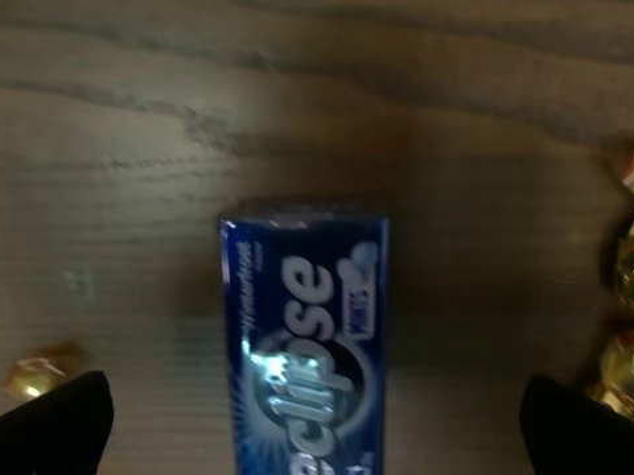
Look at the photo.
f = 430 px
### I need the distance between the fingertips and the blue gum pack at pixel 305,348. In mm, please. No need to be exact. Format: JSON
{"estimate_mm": 9}

